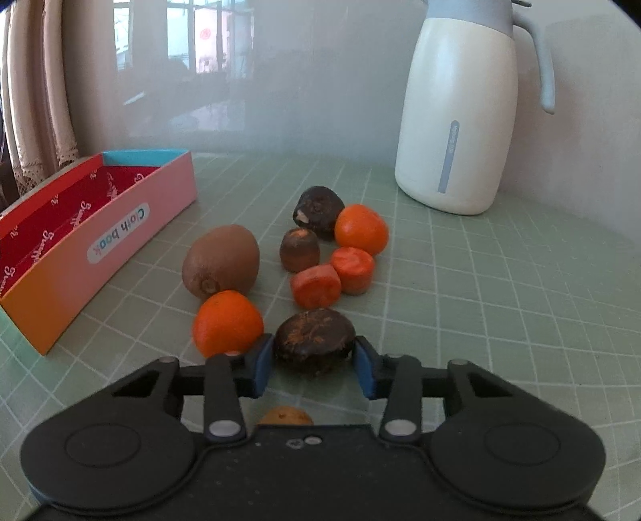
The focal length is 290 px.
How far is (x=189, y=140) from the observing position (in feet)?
1.635

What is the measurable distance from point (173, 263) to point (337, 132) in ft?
1.047

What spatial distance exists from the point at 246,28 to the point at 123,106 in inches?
13.32

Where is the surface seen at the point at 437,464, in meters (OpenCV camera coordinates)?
(0.023, 0.036, 0.044)

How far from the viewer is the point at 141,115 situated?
0.484m

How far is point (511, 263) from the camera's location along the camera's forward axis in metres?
0.244

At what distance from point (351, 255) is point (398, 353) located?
7.5cm

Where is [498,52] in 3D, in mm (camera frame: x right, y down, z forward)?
(184, -219, 191)

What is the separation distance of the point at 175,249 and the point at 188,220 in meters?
0.052

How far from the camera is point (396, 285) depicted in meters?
0.220

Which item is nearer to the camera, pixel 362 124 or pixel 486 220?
pixel 486 220

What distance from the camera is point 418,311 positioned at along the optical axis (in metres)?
0.200

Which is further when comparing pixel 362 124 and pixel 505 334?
pixel 362 124

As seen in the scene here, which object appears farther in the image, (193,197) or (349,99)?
(349,99)

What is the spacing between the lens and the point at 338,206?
260mm

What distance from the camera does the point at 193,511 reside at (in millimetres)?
33

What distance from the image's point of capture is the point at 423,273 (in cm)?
23.2

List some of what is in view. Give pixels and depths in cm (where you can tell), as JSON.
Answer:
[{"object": "kiwi", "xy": [220, 261], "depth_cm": 17.4}, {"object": "dark brown water chestnut", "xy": [315, 340]}, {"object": "green gridded tabletop", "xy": [480, 301], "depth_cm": 20.7}, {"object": "white jug", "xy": [460, 120], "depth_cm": 24.2}, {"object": "mandarin", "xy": [227, 322], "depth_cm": 14.6}]
